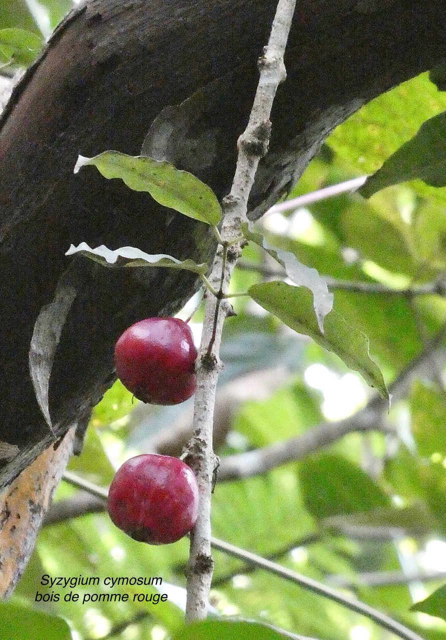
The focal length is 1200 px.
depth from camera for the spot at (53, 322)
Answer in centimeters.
approximately 44 centimeters
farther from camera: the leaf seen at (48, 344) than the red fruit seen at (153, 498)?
yes
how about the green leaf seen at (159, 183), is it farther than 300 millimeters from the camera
yes
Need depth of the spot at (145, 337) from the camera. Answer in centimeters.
approximately 38 centimeters
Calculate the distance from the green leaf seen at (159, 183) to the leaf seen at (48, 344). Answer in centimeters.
approximately 9 centimeters
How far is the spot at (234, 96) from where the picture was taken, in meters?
approximately 0.45 meters
